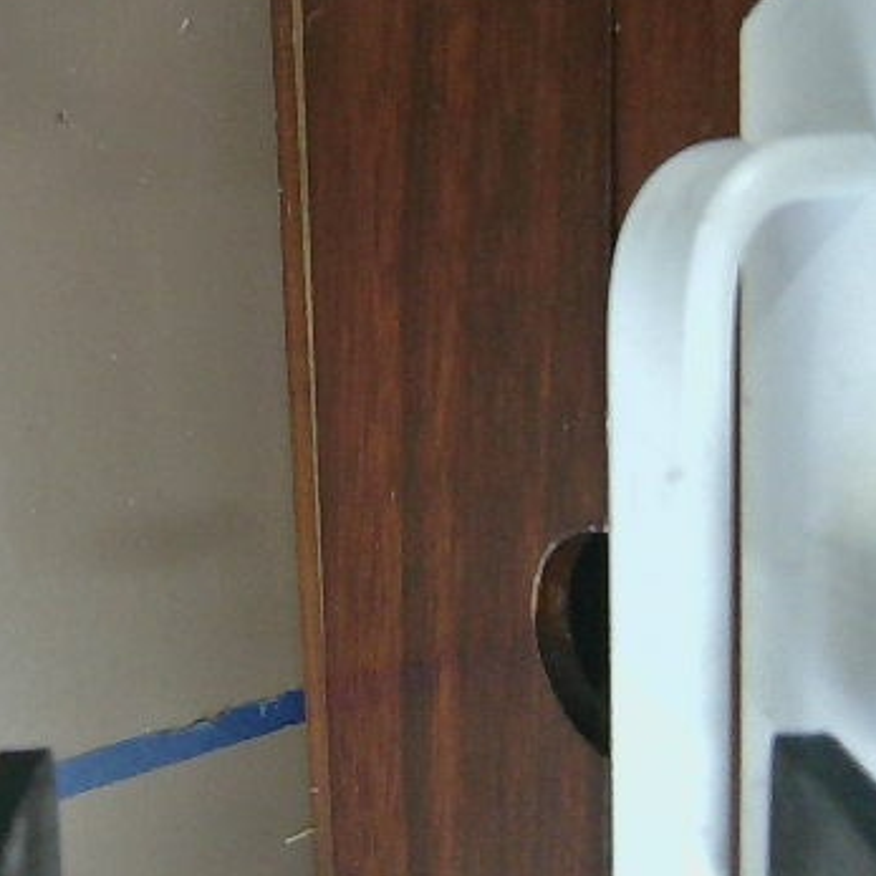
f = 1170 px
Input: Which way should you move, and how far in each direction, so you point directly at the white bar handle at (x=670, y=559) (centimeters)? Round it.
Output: 3 centimetres right / 3 centimetres up.
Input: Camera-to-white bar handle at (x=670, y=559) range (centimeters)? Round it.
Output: Around 14 centimetres.
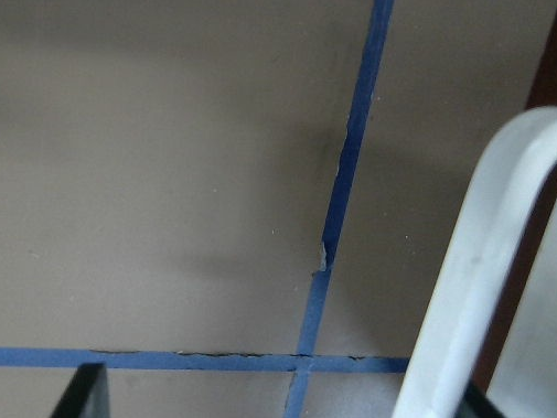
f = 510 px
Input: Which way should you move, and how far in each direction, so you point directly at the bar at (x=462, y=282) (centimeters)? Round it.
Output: 5 centimetres right / 4 centimetres up.
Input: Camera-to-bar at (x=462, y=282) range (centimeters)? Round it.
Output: Around 12 centimetres.
